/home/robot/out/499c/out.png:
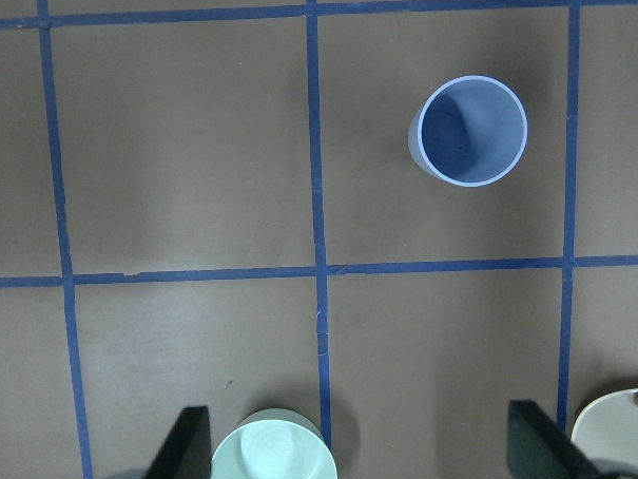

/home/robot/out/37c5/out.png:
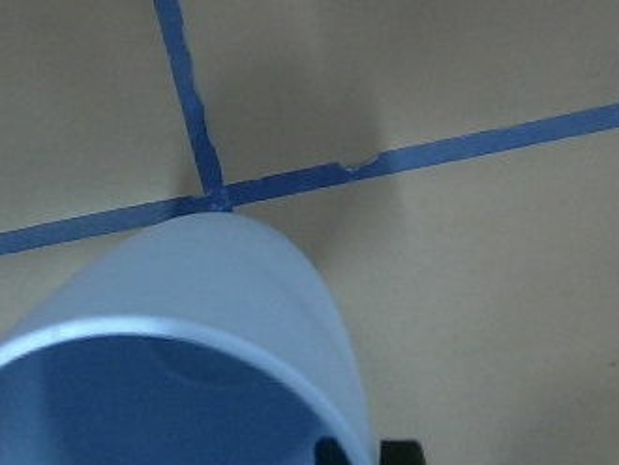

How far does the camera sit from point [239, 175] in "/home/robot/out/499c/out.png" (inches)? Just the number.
18.0
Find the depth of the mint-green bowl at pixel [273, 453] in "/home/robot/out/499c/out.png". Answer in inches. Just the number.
19.5
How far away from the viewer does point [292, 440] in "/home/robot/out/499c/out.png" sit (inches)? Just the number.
19.3
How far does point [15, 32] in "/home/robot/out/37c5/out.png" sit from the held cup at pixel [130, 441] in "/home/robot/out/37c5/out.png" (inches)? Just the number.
8.1
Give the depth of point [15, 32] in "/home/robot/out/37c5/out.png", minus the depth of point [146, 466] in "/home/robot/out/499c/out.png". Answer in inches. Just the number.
-5.8
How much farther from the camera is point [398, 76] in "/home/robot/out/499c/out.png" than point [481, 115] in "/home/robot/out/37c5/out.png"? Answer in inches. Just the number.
3.6
